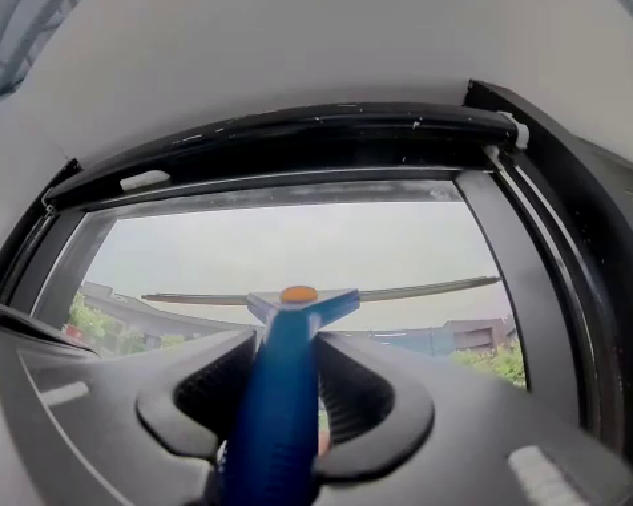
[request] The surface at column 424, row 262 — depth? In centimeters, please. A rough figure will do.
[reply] 19 centimeters.
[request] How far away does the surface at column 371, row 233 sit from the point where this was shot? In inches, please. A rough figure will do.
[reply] 8 inches.
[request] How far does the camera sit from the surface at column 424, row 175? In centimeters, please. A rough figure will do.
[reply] 24 centimeters.
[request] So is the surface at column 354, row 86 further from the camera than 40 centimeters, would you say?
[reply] No.
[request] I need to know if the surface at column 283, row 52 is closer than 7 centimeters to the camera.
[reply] No.
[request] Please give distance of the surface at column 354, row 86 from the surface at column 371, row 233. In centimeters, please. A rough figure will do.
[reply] 20 centimeters.
